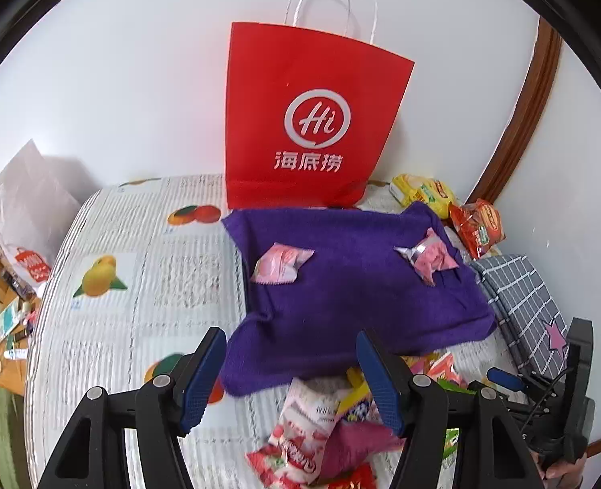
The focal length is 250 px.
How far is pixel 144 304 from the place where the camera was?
0.23m

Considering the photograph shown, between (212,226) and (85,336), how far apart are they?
0.743ft

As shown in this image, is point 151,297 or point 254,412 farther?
point 151,297

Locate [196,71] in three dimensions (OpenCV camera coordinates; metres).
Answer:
(-0.151, -0.267, 0.282)

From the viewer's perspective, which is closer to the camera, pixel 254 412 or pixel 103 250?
pixel 254 412

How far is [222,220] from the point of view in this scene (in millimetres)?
303

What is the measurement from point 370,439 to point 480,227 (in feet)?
1.47

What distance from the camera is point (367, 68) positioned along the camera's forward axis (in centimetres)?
23.2

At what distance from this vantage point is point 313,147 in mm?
309

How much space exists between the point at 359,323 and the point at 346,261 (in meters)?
0.09

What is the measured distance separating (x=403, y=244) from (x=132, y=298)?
0.39 meters

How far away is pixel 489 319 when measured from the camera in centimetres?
25.5

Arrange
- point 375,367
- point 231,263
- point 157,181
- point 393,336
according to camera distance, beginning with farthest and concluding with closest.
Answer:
1. point 157,181
2. point 231,263
3. point 393,336
4. point 375,367

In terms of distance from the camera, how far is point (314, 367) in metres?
0.19

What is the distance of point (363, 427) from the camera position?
140mm

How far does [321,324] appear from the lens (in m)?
0.25

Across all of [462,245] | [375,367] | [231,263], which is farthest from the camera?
[462,245]

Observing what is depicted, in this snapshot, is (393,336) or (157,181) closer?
(393,336)

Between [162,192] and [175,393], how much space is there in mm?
392

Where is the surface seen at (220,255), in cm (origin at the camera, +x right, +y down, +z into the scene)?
(-9.9, 1.3, 29.7)

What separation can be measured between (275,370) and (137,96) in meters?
0.43

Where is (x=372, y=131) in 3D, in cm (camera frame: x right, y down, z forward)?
(9.9, -15.7, 30.5)

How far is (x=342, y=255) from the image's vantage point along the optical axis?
1.081ft
